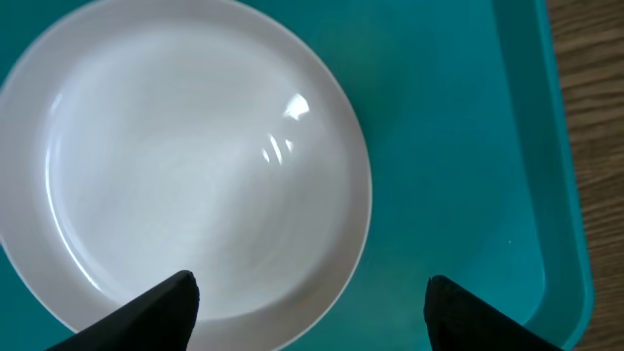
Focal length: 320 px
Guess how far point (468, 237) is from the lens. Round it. Approximately 7 inches.
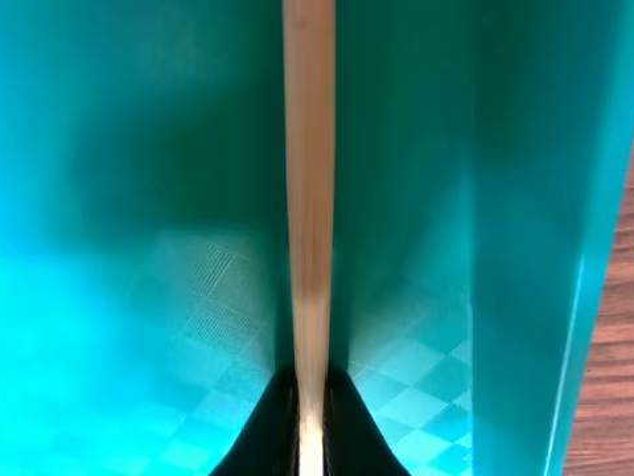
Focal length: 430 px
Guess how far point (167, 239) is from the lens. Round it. Approximately 3 inches.
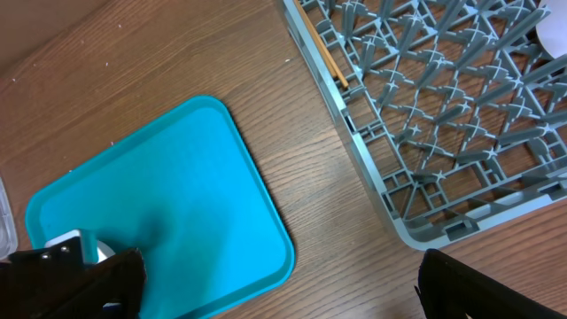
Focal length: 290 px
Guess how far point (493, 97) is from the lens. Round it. Approximately 13 inches.
